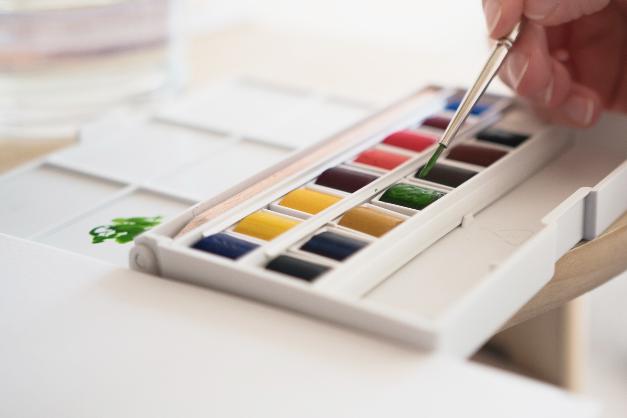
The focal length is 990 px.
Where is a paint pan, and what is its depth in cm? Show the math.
Position in the image: (225, 246)
Edge pixels: (192, 246), (257, 247)
Size in pixels = sqrt((257 - 192)**2 + (247 - 246)**2) = 65 px
Physical size ~ 1.7 cm
Depth = focal length * physical size / size in pixels = 990 * 1.7 / 65 = 25.9 cm
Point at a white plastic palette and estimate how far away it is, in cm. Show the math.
Position in the image: (443, 259)
Edge pixels: (134, 267), (624, 195)
Size in pixels = sqrt((624 - 134)**2 + (267 - 195)**2) = 495 px
Physical size ~ 13.2 cm
Depth = focal length * physical size / size in pixels = 990 * 13.2 / 495 = 26.4 cm
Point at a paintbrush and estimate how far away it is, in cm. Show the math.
Position in the image: (476, 91)
Edge pixels: (420, 177), (523, 17)
Size in pixels = sqrt((523 - 420)**2 + (177 - 17)**2) = 190 px
Physical size ~ 5.9 cm
Depth = focal length * physical size / size in pixels = 990 * 5.9 / 190 = 30.7 cm
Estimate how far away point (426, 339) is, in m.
0.230
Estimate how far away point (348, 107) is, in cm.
40.2
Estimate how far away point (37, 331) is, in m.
0.250
